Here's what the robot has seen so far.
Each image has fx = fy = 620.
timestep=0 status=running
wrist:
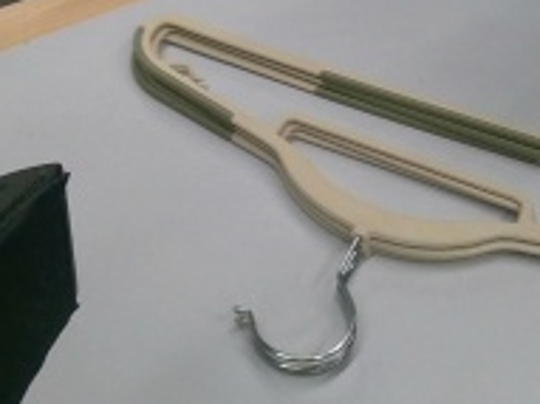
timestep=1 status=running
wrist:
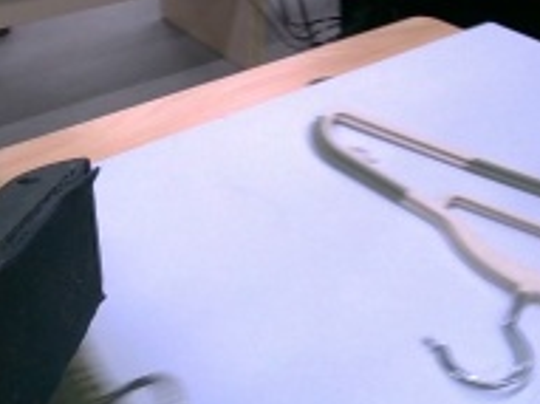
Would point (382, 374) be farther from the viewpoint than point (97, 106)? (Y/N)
N.

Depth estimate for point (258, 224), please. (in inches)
About 17.1 in.

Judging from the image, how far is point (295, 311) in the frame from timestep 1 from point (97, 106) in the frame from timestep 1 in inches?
Estimated: 58.2 in.

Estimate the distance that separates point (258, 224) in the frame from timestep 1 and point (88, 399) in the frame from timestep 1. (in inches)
Best guess: 9.4 in.

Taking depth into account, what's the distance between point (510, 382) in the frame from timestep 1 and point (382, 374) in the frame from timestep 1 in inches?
My estimate is 2.7 in.

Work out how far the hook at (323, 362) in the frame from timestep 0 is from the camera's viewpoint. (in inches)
Roughly 10.6 in from the viewpoint.

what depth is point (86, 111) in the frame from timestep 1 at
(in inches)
The depth is 66.7 in.

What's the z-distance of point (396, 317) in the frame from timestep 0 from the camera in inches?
Roughly 11.4 in from the viewpoint.

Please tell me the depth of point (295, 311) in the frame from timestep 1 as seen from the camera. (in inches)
Close to 14.7 in.

